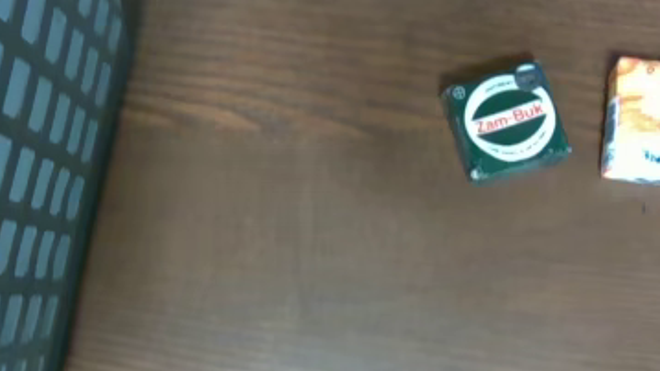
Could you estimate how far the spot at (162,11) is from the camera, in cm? Looks like 43.8 centimeters.
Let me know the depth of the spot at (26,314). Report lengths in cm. Close to 31.7 centimeters.
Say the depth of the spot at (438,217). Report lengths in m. Roughly 0.391 meters from the viewpoint.
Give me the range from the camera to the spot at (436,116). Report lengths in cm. That's 40.6 centimeters.
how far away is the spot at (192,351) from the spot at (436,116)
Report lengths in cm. Roughly 22.5 centimeters.
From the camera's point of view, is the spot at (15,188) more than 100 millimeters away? yes
